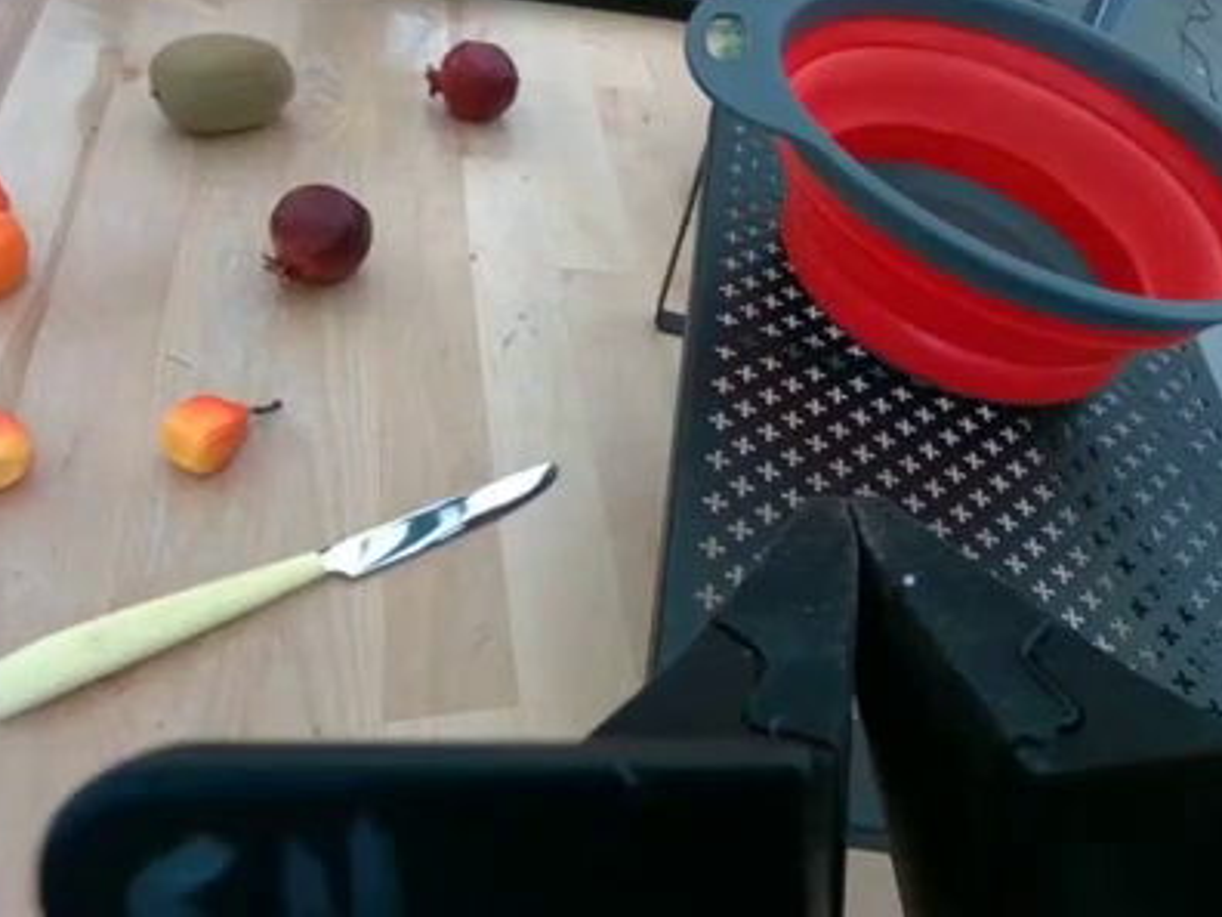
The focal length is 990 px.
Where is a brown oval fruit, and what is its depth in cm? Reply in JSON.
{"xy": [223, 72], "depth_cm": 53.0}
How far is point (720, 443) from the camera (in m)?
0.312
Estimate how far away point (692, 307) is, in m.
0.355
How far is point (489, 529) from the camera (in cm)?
42.6
